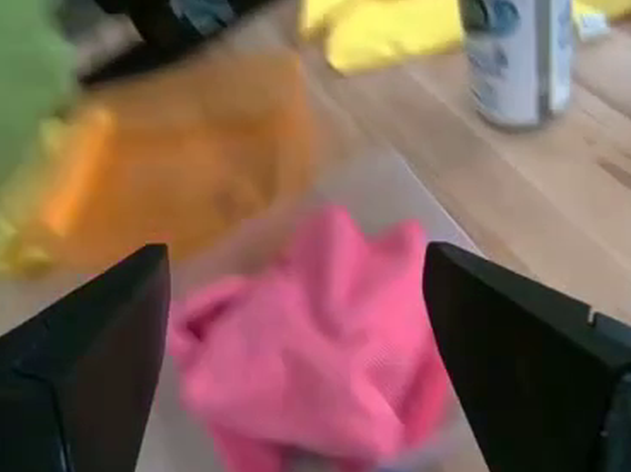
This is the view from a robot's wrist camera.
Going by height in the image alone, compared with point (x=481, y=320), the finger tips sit higher.
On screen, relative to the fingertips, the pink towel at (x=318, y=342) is lower.
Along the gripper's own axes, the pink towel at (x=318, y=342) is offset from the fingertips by 27 millimetres right, 143 millimetres down and 163 millimetres forward.
